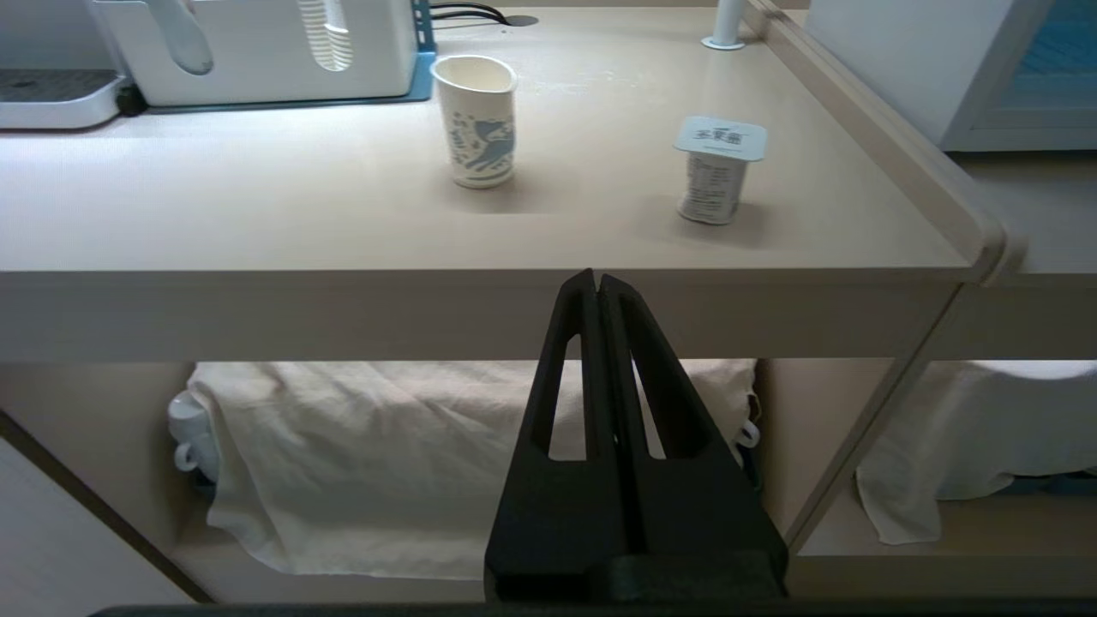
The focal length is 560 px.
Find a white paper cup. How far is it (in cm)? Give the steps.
Position in the image: (479, 121)
Edges: (470, 54), (496, 186)
Size in pixels = √((496 − 470)² + (186 − 54)²) = 135 px
Real size ≈ 10.8 cm
Depth = focal length × real size ÷ size in pixels = 560 × 10.8 ÷ 135 = 44.8 cm
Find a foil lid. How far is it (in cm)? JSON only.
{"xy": [722, 137], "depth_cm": 40.3}
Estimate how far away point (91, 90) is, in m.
0.558
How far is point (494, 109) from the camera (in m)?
0.415
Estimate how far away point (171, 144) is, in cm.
53.4
